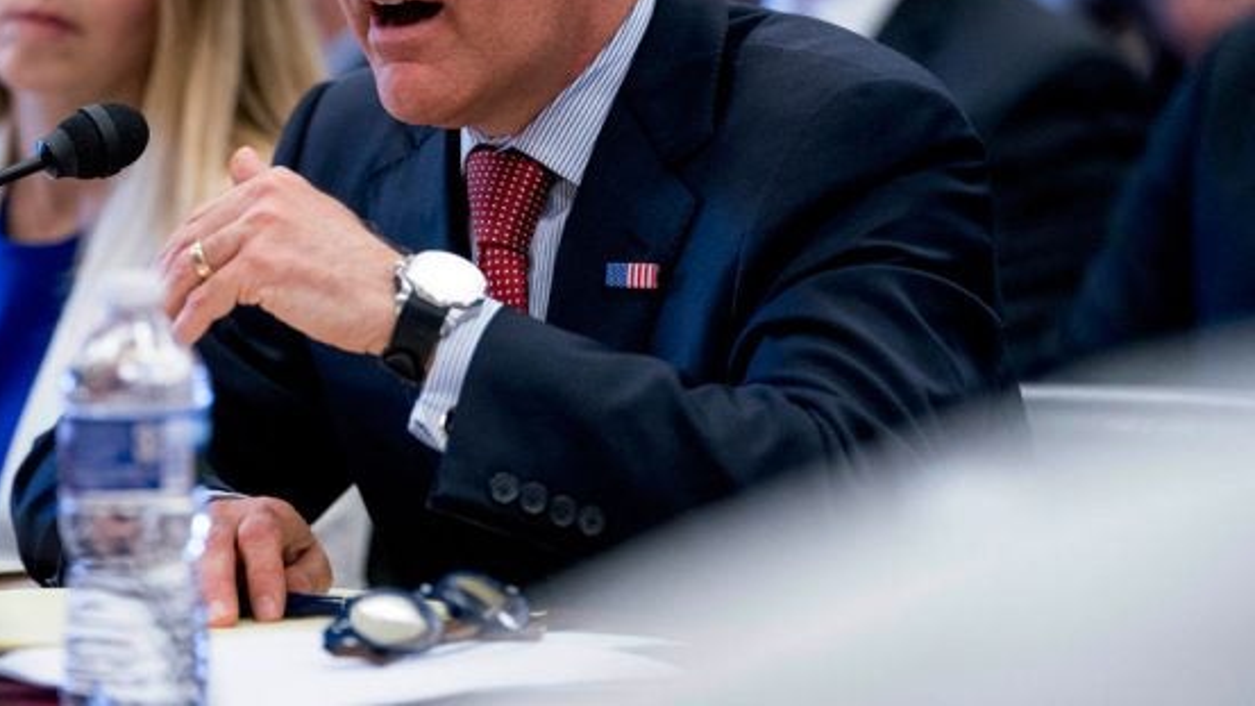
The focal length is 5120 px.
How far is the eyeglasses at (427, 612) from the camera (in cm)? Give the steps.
Endpoints: (323, 639), (527, 601)
Actual span: about 13.1 cm
Span in the image = sqrt((527 - 323)^2 + (639 - 601)^2) = 208 px
Distance from the camera = focal length * actual span / span in the image = 5120 * 13.1 / 208 = 322.5 cm
